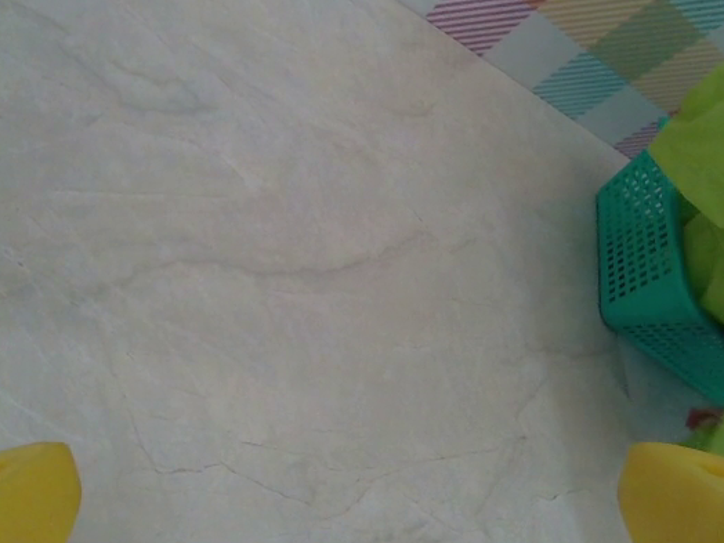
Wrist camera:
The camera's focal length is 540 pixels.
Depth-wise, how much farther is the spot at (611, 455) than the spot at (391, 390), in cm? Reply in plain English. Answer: Looks like 13.0 cm.
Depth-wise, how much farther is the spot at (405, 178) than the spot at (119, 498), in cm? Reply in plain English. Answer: Looks like 21.1 cm.
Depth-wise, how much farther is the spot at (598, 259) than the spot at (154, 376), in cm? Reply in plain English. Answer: Looks like 33.8 cm.
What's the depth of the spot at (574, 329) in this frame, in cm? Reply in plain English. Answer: Roughly 54.6 cm.
